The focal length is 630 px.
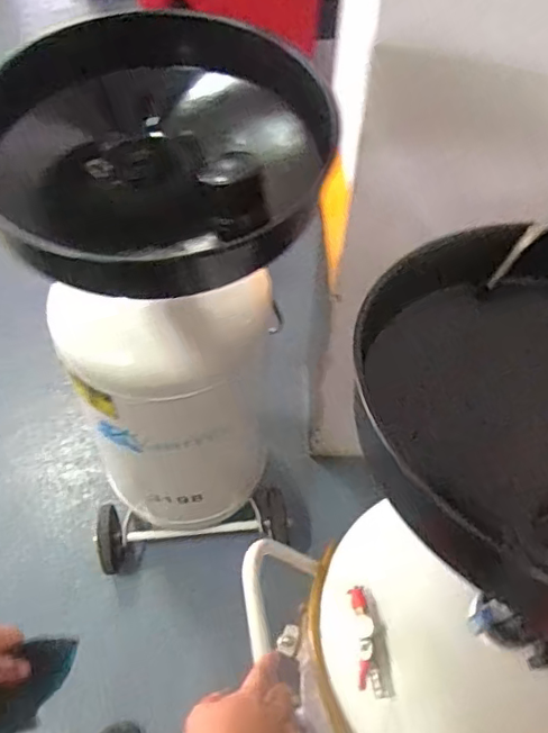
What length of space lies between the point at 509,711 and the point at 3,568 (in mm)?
1175

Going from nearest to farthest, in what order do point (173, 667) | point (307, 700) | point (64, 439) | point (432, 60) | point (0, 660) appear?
1. point (0, 660)
2. point (432, 60)
3. point (307, 700)
4. point (173, 667)
5. point (64, 439)

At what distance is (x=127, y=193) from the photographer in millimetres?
789

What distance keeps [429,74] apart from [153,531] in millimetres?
1059

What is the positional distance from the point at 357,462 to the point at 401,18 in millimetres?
1012

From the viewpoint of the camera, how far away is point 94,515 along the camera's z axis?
1.513 meters

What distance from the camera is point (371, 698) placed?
78.5 cm

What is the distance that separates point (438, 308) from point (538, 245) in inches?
4.47

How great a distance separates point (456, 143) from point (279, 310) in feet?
1.673

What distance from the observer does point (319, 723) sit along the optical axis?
44.88 inches

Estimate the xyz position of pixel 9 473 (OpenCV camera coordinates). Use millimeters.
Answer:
(-710, 289, 1629)

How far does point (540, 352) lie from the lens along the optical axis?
2.221 feet

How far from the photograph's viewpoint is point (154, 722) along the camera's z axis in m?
1.283

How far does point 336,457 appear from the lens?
1.633 metres

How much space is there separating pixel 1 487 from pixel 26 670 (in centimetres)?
112.0

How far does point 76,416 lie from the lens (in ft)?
5.483

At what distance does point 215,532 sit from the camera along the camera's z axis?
4.739 feet

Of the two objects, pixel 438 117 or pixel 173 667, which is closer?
pixel 438 117

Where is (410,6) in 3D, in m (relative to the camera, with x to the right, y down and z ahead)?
(0.201, -0.539, 0.961)

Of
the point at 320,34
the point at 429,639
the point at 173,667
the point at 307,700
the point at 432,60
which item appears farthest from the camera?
the point at 320,34

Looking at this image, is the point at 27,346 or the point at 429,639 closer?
the point at 429,639

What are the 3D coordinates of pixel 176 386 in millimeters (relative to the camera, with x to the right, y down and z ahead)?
(-155, 31, 986)

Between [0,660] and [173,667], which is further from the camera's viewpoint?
[173,667]
